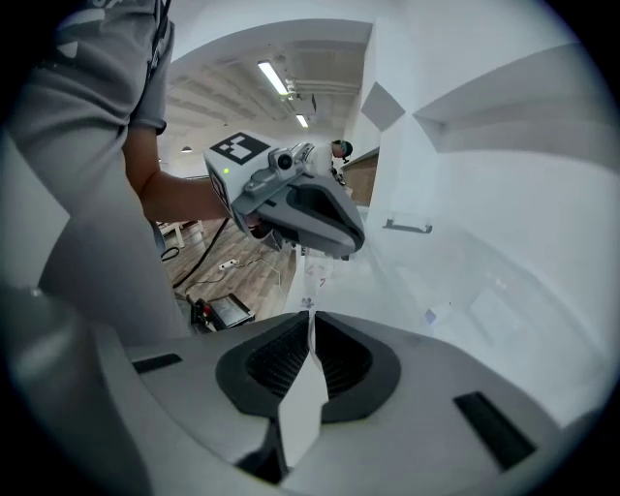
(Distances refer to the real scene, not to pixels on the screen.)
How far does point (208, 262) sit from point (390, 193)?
2.226 m

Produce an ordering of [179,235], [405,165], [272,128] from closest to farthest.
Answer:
[405,165], [179,235], [272,128]

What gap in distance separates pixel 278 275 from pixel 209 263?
102.5 centimetres

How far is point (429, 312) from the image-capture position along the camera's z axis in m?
0.345

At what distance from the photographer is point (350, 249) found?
0.119 meters

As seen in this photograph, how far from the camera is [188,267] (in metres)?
1.646

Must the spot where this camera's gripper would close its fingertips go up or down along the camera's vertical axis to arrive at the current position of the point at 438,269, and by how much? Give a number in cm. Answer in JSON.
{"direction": "down", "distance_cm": 5.1}

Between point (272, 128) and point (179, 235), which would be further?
point (272, 128)

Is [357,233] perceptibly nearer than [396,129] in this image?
Yes

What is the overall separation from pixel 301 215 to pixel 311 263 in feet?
0.962

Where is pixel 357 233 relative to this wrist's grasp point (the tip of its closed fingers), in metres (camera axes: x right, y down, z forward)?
(0.046, -0.062, 0.015)

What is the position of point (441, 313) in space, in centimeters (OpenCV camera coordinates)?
(38.4, 20.6, 32.7)

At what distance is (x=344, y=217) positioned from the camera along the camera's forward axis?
130 mm

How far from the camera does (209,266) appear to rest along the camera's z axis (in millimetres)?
1706

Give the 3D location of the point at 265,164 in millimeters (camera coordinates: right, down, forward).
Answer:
(-51, -89, 146)

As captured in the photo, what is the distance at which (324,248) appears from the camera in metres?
0.131

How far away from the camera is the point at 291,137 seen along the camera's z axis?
14.369ft

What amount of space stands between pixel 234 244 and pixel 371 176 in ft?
7.434

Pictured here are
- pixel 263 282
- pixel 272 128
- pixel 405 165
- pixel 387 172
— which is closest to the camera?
pixel 405 165

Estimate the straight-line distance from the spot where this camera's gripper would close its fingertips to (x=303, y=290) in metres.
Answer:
0.353

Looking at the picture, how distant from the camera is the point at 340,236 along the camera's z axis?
0.388 feet

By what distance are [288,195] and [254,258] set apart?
1.960m

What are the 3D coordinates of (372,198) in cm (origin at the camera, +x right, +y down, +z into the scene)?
(43.9, -33.6, 99.4)

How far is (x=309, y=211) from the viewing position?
134 mm

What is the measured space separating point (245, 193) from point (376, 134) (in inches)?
62.19

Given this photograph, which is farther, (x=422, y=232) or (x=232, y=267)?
(x=232, y=267)

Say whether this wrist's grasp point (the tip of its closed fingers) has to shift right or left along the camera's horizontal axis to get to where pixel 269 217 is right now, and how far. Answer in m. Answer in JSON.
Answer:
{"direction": "left", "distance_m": 0.033}
